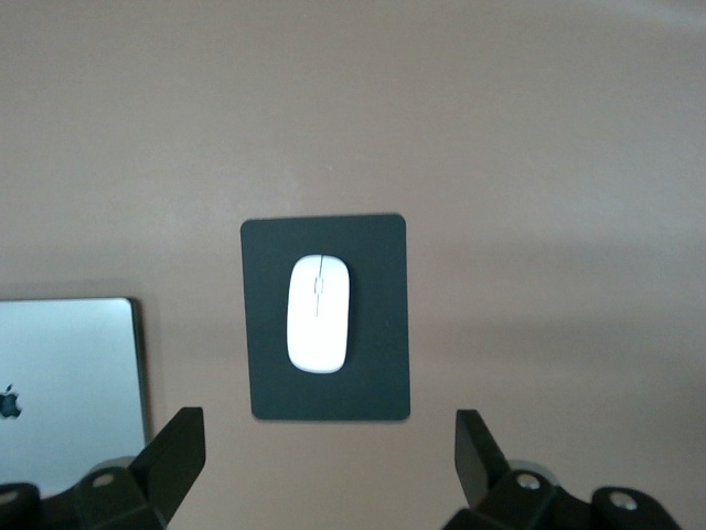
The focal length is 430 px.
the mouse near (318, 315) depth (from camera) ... 40.1 centimetres
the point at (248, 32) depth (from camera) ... 40.7 centimetres
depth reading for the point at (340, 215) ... 41.6 centimetres
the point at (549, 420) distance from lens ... 41.8 centimetres
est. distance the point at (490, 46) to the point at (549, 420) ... 36.1 centimetres
